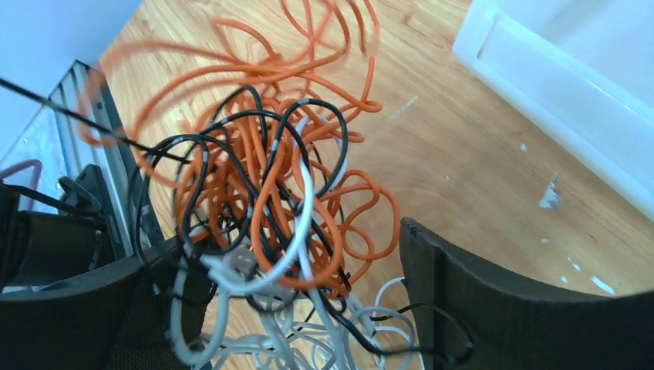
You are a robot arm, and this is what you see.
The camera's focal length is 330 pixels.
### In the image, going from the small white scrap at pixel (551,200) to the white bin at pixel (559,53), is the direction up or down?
Up

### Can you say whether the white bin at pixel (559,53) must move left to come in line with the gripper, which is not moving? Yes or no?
Yes

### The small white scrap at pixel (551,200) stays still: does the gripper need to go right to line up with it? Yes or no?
Yes

